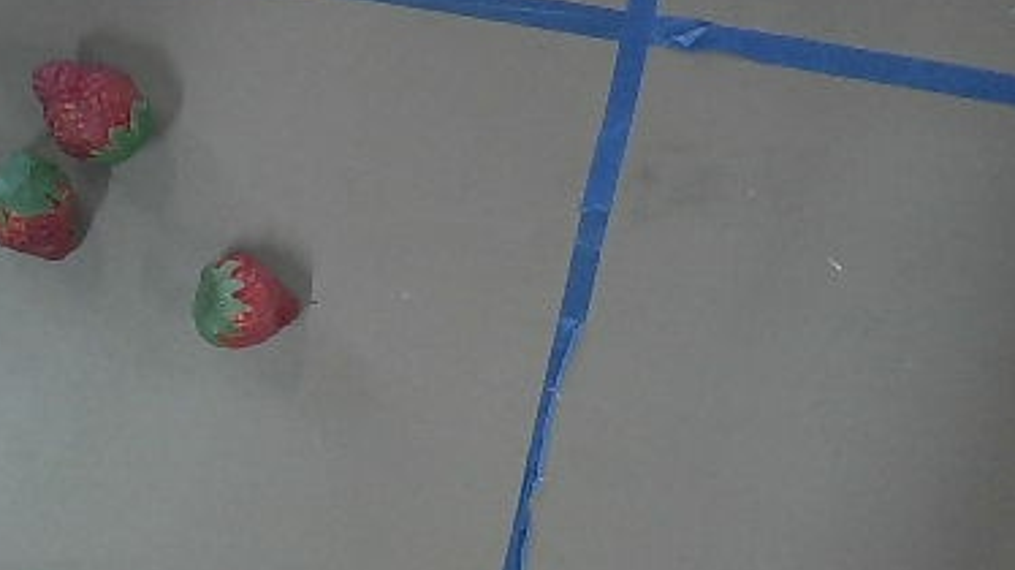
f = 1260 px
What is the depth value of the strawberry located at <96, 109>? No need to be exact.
0.39 m.

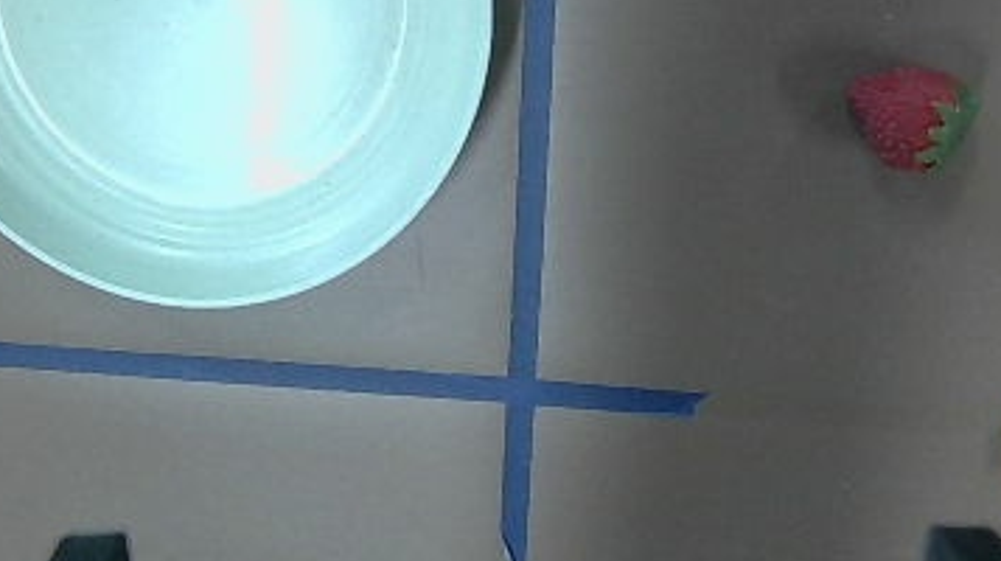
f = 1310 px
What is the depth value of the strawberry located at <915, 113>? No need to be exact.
0.38 m.

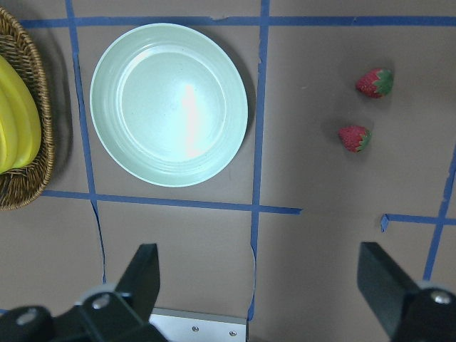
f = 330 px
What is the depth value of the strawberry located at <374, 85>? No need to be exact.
0.36 m.

